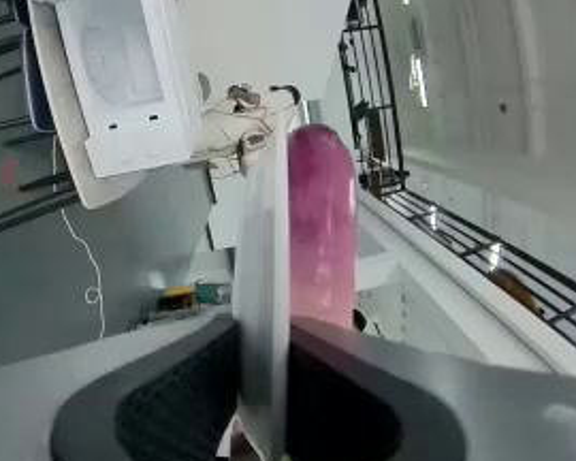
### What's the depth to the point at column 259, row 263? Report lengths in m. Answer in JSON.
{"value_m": 0.11}

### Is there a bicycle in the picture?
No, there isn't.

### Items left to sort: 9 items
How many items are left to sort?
There are 9 items left to sort.

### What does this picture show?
It shows a gripper's view of a sideways indoor room, with a shiny purple-pink object near the dark gripper fingers, a white container on a table, and a black metal rack.

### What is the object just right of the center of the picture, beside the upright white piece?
It is a shiny, rounded purple-pink object that looks like an eggplant.

